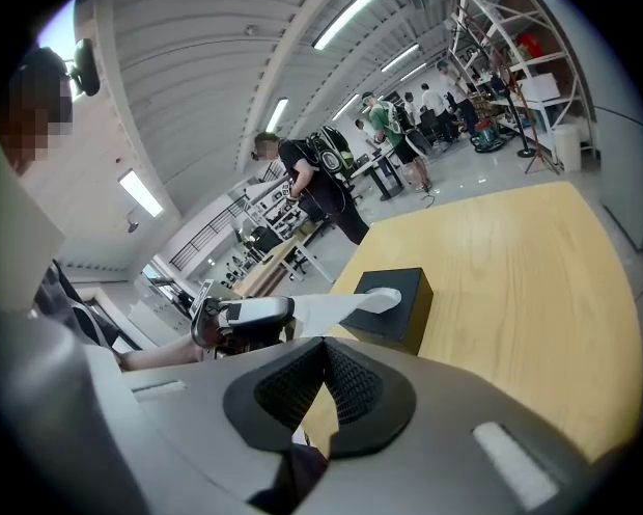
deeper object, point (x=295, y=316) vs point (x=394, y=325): point (x=394, y=325)
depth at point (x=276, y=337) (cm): 16.8
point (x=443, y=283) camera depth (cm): 23.4
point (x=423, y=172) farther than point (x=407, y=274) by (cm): 172.6
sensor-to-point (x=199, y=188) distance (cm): 278.5
